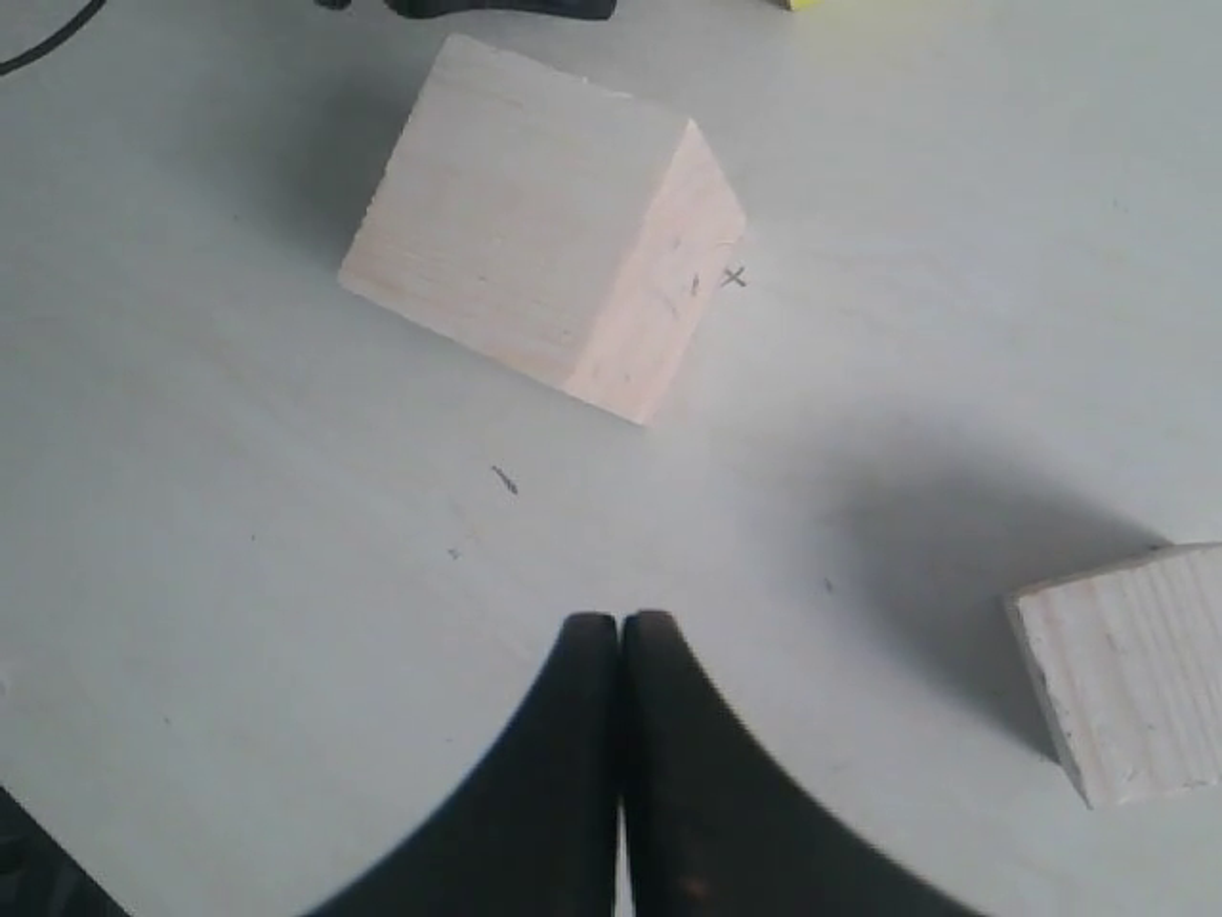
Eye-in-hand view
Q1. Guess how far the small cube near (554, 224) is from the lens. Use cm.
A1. about 25.1cm

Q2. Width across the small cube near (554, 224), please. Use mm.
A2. about 106mm

